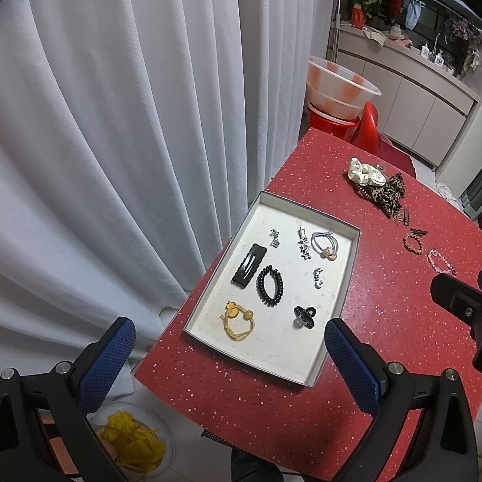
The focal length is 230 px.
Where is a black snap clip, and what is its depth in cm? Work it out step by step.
Position in the image: (249, 265)
Opposite edges: (237, 286), (261, 245)
Span in the image = sqrt((261 - 237)^2 + (286 - 245)^2) = 48 px
True span ≈ 8.3 cm
Distance = focal length * true span / span in the image = 230 * 8.3 / 48 = 39.8 cm
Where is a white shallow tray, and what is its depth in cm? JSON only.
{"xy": [338, 307], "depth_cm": 33.2}
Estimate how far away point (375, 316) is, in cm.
33.3
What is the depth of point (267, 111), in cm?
64.5
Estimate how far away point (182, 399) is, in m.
0.296
